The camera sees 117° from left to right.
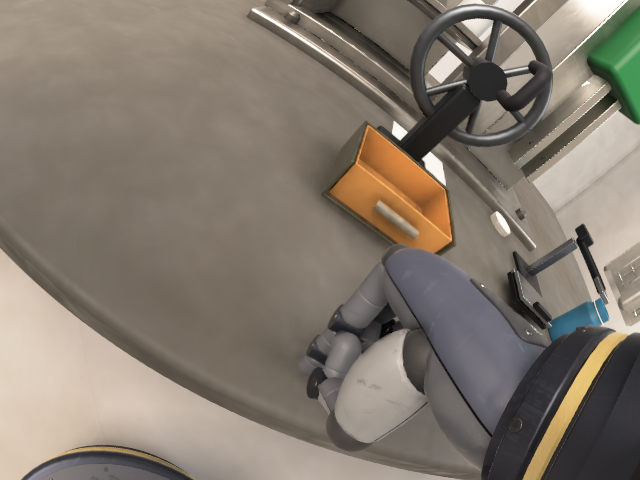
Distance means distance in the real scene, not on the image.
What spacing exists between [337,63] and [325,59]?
2.4cm

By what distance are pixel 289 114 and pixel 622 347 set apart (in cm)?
36.9

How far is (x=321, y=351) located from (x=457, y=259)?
29.7cm

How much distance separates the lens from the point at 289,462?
796 mm

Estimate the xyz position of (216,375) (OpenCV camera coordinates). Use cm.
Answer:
(-5.8, 7.6, 15.8)

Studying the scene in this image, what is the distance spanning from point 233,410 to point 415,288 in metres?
0.15

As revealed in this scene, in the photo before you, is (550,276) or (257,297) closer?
(257,297)

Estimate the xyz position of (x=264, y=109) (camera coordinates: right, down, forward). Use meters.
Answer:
(-0.062, -0.147, 0.328)

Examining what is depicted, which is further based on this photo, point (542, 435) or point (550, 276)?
point (550, 276)

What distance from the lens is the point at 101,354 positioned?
67.5cm

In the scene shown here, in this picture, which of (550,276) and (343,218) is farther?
(550,276)

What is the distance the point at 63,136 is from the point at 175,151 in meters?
0.09

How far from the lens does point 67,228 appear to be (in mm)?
146

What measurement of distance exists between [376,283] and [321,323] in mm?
88

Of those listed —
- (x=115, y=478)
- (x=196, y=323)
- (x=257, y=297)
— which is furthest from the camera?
(x=115, y=478)

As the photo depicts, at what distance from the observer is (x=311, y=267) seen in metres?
0.24

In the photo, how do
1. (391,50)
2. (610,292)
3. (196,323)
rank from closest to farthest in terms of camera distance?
(196,323)
(391,50)
(610,292)

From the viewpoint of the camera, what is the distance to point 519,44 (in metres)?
0.43

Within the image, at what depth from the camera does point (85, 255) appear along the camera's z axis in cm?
14.6

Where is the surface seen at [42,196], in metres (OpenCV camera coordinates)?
(-0.176, -0.028, 0.142)

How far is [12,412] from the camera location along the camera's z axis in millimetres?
429

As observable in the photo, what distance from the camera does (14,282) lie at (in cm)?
59.4

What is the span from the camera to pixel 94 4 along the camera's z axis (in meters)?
0.27
